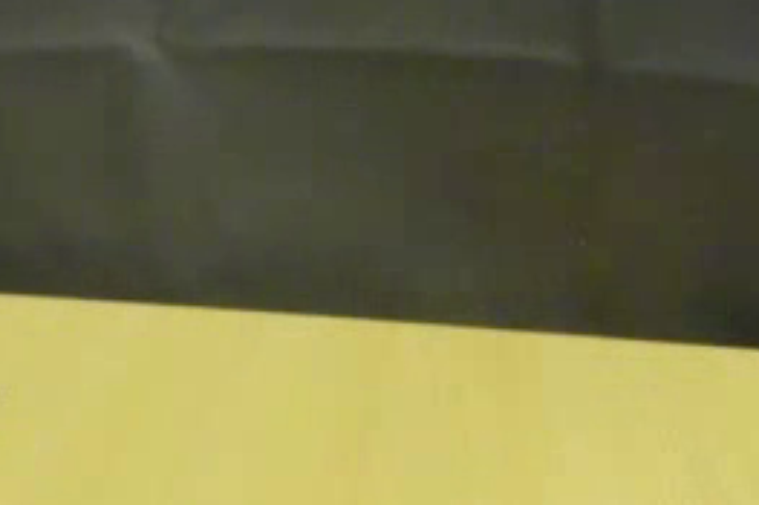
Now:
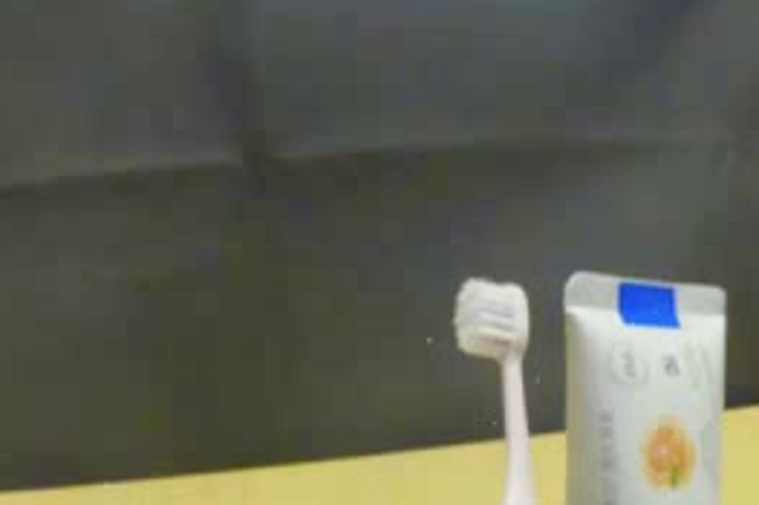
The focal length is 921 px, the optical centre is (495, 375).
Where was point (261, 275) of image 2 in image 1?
[577, 174]
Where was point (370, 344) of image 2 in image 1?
[675, 242]
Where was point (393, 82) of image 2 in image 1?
[730, 20]
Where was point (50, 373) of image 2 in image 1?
[368, 229]
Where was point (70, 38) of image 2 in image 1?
out of view
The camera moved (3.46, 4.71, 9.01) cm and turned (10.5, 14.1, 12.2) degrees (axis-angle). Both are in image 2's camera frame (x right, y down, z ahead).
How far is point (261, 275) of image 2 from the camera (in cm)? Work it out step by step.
In image 1: (577, 174)
Lens distortion: too large to triangulate
Depth ≈ 72.6 cm
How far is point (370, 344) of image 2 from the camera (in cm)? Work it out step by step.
In image 1: (675, 242)
Lens distortion: too large to triangulate
Depth ≈ 76.6 cm
